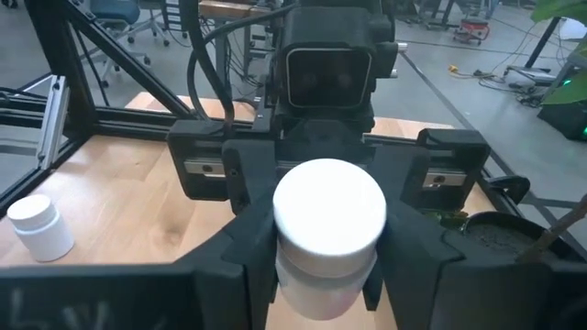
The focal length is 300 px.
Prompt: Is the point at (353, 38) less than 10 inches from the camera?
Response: yes

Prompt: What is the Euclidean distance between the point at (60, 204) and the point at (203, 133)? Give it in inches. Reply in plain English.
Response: Around 14.2 inches.

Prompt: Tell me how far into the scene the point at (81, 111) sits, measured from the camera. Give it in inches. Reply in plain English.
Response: Maybe 20.0 inches.

